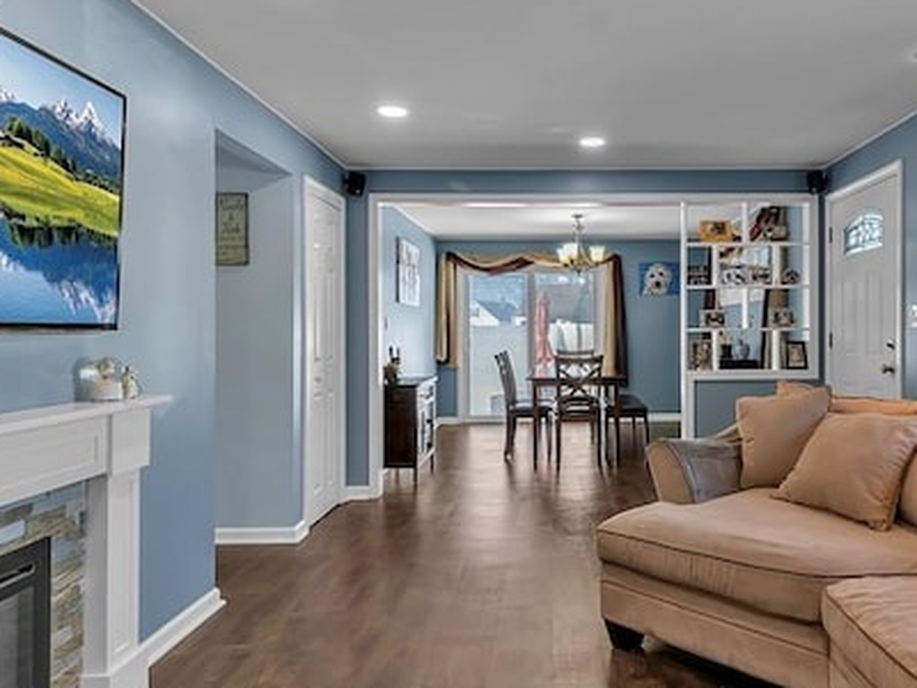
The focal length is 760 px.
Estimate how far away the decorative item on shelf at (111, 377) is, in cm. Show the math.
Edge pixels: (73, 380), (140, 380)
True span ≈ 20.0 cm
Span in pixels = 140 - 73 = 67 px
Distance from the camera = focal length · true span / span in pixels = 760 · 20.0 / 67 = 226.9 cm
